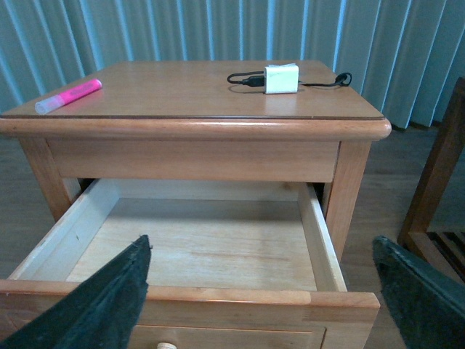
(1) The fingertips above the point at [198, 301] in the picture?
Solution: Yes.
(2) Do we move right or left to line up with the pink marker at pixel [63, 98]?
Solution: My answer: left.
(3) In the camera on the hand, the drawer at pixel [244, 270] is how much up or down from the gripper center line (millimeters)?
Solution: I'd say 236 millimetres down.
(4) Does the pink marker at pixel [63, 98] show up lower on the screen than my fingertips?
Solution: No.
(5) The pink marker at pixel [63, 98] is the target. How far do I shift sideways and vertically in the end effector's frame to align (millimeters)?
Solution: The gripper should go 239 millimetres left and 31 millimetres down.
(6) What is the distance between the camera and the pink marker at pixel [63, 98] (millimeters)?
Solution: I'd estimate 388 millimetres.
